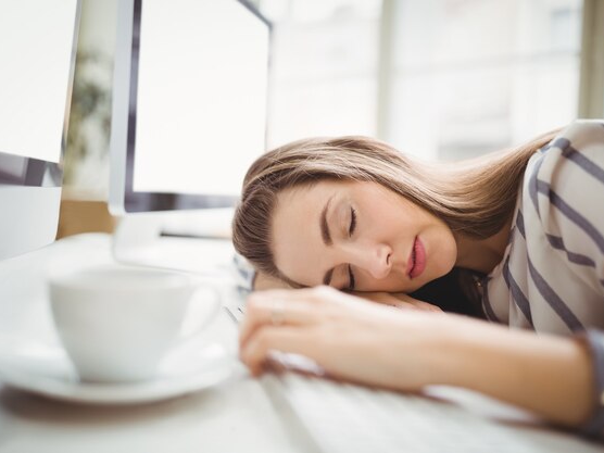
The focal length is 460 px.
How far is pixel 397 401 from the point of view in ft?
1.01

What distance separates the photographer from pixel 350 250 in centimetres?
67

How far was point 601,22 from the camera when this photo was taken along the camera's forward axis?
2028 mm

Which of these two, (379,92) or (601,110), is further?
(379,92)

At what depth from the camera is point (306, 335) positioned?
0.35 metres

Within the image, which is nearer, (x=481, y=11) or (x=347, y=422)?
(x=347, y=422)

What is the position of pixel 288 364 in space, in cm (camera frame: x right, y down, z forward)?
(-1, 11, 38)

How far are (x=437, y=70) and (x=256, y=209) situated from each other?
6.23 feet

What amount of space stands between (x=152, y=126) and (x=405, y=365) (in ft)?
1.79

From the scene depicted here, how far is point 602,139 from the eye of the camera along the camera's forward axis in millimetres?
521

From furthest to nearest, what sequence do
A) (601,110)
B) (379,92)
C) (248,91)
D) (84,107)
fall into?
1. (379,92)
2. (601,110)
3. (84,107)
4. (248,91)

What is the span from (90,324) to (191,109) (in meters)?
0.58

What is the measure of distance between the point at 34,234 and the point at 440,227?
0.59m

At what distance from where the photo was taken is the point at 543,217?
1.79ft

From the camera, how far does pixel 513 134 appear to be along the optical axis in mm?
2255

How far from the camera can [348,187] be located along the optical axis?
0.71 m

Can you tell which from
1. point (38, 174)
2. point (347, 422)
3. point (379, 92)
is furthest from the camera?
point (379, 92)

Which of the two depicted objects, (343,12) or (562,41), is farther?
(343,12)

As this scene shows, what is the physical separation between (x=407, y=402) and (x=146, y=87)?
1.88ft

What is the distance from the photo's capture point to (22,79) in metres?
0.51

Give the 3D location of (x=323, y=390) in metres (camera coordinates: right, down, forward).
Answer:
(0.01, 0.11, 0.32)

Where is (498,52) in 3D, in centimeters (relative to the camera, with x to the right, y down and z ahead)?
(97, -86, 229)

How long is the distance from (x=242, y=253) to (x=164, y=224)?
95 cm
